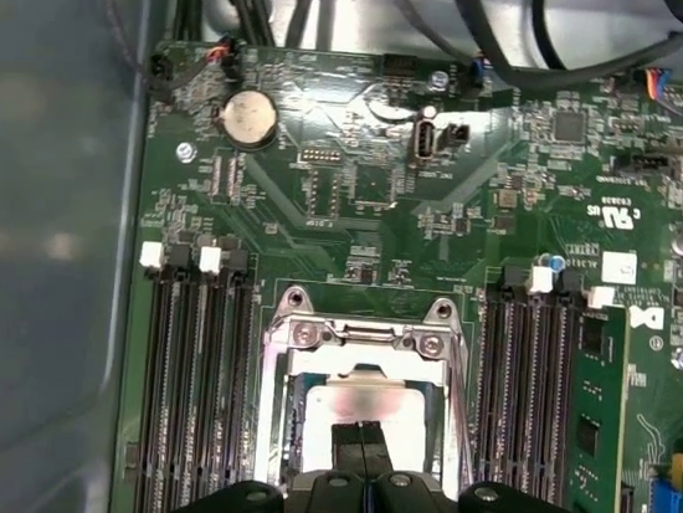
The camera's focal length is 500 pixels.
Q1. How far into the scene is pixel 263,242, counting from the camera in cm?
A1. 18.6 cm from the camera.

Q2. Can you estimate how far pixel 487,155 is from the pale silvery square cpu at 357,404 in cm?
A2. Close to 10.5 cm.

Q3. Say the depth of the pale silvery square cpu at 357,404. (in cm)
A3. It's 17.7 cm away.

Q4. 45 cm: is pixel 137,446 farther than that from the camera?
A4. No

